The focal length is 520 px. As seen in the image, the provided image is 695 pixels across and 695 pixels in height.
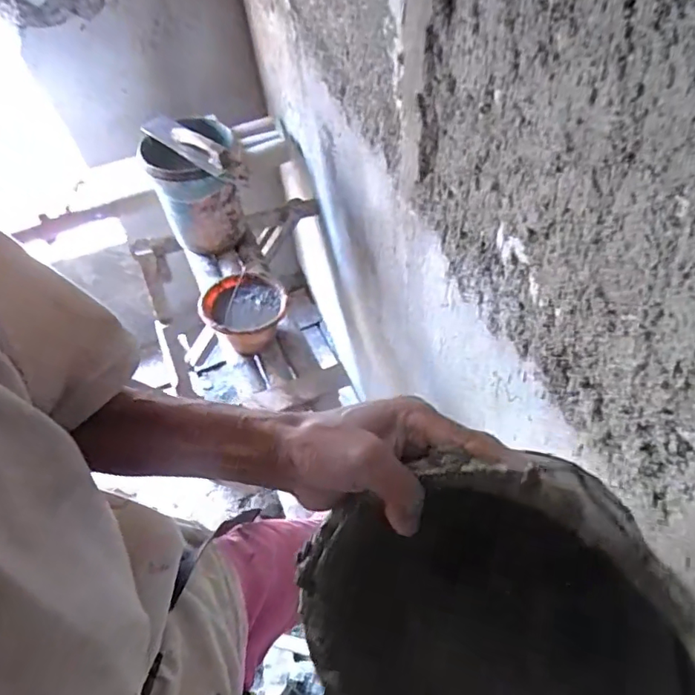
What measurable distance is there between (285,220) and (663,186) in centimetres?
188.3

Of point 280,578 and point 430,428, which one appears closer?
point 430,428

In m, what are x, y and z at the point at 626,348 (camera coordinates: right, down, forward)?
(0.387, 0.002, 0.717)

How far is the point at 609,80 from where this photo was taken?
595mm

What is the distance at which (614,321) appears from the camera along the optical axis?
724 mm

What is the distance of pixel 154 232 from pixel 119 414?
210.5 cm

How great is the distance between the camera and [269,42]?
6.826ft

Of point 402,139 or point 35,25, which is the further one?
point 35,25

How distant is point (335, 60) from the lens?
1.44 meters

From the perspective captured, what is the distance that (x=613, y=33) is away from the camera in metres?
0.56

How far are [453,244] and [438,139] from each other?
21.0cm

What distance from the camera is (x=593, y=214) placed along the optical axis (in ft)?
2.25

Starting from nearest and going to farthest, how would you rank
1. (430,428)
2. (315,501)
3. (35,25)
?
(430,428) < (315,501) < (35,25)

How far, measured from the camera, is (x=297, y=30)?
1.69 metres

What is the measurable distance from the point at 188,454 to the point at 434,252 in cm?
94.1

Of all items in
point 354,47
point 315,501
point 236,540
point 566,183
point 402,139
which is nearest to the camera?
point 315,501

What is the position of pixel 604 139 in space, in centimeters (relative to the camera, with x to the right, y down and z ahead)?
(30.8, -24.9, 61.9)

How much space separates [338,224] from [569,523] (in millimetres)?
1921

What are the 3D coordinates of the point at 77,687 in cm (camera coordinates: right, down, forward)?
(-14.3, 18.0, 27.3)

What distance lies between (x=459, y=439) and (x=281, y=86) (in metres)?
2.11

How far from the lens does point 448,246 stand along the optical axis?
1.11 meters

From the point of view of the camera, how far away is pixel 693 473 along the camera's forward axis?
0.67 m

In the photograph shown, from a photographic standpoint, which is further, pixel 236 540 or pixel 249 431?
pixel 236 540
